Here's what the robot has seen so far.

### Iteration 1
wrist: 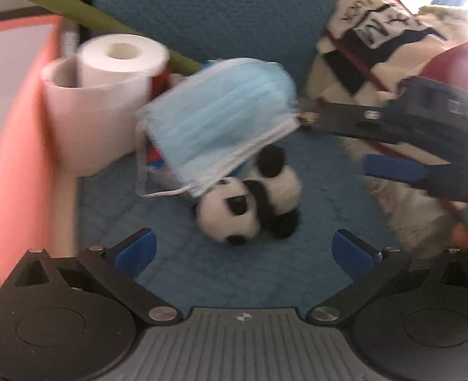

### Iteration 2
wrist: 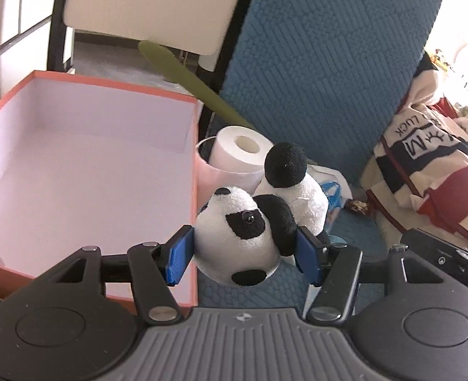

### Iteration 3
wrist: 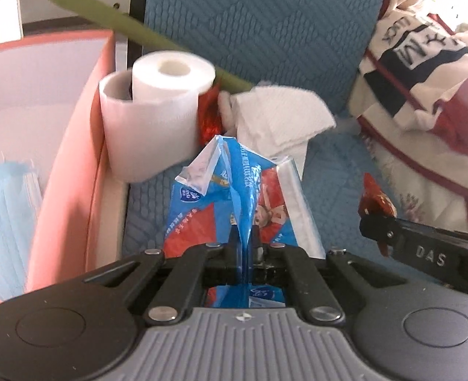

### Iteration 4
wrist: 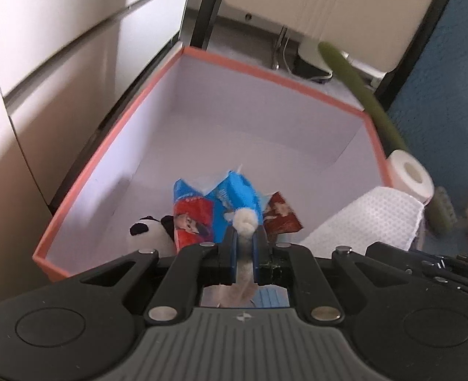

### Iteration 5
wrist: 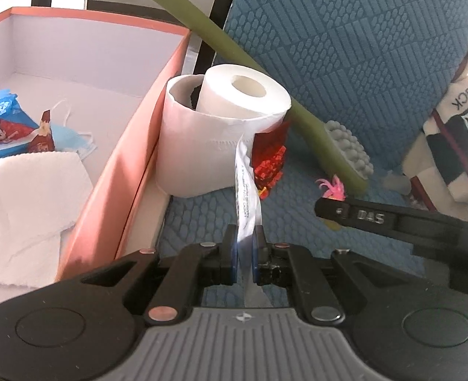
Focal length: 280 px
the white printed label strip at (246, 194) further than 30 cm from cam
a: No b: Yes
a

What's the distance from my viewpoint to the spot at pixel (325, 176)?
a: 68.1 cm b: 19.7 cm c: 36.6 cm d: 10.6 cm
c

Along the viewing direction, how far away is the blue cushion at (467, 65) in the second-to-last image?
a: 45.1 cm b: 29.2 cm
b

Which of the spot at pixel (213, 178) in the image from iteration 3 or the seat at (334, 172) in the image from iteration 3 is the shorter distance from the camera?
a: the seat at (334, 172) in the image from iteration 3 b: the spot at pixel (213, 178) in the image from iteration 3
b

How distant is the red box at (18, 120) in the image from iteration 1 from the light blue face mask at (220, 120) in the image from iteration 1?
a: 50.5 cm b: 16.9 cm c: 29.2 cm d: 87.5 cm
b

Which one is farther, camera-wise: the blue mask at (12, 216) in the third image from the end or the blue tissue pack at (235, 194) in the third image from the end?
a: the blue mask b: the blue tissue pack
a

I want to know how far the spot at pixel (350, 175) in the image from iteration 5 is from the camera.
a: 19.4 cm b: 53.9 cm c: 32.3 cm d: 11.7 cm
c

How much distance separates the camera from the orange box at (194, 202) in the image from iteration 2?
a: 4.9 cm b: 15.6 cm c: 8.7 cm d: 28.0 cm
d

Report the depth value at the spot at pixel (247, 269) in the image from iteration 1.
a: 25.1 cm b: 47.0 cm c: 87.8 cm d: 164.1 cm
a

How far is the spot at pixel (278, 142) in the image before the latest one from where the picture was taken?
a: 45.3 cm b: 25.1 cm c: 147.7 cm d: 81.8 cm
a

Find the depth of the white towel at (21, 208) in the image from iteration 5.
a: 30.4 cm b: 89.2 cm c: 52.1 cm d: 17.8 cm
d

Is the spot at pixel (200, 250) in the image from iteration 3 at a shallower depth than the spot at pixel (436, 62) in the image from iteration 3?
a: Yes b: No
a

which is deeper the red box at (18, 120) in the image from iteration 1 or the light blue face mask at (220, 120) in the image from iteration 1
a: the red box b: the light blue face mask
b

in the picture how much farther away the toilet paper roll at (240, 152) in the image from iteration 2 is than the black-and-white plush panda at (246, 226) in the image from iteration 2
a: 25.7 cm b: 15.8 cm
a

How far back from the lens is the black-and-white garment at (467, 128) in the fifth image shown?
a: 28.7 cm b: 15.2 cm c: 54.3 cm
a

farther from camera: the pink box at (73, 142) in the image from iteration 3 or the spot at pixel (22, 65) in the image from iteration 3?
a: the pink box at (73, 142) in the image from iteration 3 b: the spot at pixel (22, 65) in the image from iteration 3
b

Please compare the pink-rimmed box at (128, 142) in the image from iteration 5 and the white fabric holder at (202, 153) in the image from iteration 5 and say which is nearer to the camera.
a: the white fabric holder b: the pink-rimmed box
b

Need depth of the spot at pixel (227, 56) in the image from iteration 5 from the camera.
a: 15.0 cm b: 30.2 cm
b

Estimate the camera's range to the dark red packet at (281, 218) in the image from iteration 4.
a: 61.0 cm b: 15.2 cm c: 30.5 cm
c

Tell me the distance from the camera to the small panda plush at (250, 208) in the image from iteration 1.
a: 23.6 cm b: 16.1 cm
a

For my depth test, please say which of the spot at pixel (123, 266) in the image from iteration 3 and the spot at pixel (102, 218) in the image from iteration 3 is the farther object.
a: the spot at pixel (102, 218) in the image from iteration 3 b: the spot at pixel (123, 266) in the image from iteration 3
a

